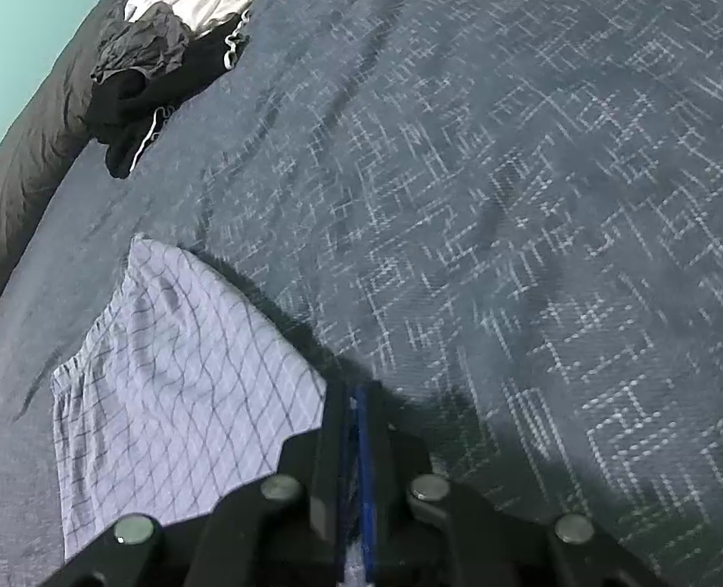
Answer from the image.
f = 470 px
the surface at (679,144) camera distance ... 115 mm.
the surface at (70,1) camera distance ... 807 mm.
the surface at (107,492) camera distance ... 237 mm.
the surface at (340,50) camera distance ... 288 mm.
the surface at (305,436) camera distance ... 105 mm.
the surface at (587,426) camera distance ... 107 mm.
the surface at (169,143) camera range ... 459 mm.
